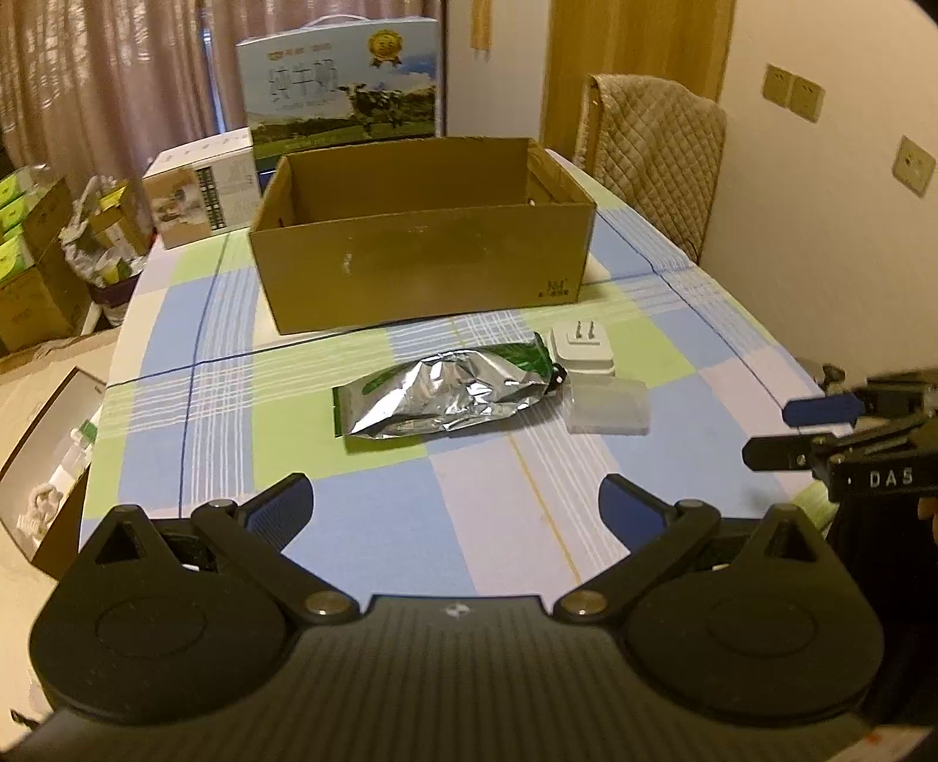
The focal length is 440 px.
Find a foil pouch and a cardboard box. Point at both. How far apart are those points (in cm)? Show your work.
Foil pouch: pixel (451, 390), depth ≈ 35.5 cm
Cardboard box: pixel (369, 234), depth ≈ 37.5 cm
Difference in the image plane ≈ 15.7 cm
Depth difference = 37.5 - 35.5 = 2.0 cm
Total distance = √(difference in the image plane² + depth difference²) = √(15.7² + 2.0²) = 15.8 cm
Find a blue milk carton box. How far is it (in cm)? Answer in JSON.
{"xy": [343, 83], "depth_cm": 48.8}
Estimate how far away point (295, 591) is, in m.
0.062
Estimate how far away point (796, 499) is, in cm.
30.6
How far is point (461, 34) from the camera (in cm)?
108.6
